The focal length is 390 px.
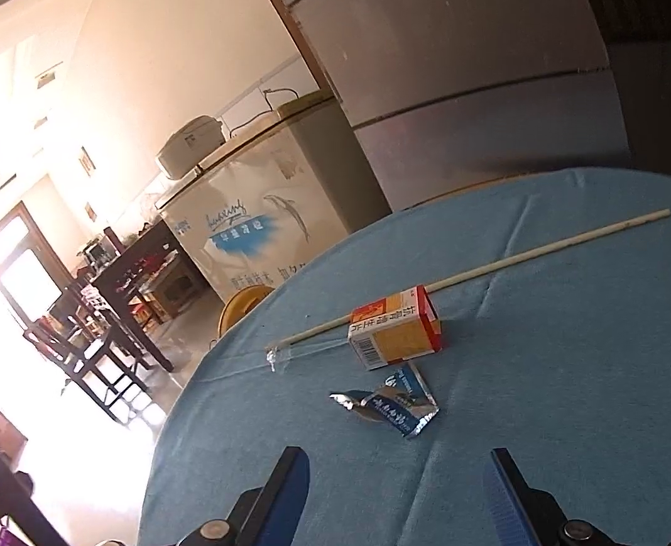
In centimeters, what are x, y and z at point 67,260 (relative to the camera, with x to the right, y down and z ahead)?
(-405.3, -42.5, 482.0)

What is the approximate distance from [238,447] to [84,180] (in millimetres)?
4863

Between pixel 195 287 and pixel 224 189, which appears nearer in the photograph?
pixel 224 189

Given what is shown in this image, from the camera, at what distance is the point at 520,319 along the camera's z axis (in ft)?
1.074

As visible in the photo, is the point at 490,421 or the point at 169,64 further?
the point at 169,64

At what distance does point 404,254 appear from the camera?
0.556 metres

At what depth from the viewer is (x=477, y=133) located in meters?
0.668

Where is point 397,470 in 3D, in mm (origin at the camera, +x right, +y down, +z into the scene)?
(44, 147, 260)

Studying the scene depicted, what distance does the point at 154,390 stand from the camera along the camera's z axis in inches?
88.86

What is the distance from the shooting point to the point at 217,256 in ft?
5.537

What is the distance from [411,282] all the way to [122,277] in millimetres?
2255

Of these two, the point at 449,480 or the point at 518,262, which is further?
the point at 518,262

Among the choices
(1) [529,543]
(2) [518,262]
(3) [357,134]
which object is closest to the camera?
(1) [529,543]

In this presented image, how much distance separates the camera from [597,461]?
7.16 inches

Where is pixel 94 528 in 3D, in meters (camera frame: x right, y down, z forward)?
(-1.358, 1.222, 1.415)

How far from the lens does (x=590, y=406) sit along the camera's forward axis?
216 millimetres

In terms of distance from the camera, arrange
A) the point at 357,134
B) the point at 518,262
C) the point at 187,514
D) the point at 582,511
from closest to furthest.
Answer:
1. the point at 582,511
2. the point at 187,514
3. the point at 518,262
4. the point at 357,134

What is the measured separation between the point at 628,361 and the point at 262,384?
1.309 ft

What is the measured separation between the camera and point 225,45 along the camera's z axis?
5.693 ft

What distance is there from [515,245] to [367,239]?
29.2cm

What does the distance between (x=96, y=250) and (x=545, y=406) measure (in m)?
5.543

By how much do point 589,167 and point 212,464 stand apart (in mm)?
695

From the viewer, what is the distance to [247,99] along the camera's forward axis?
188.9 centimetres
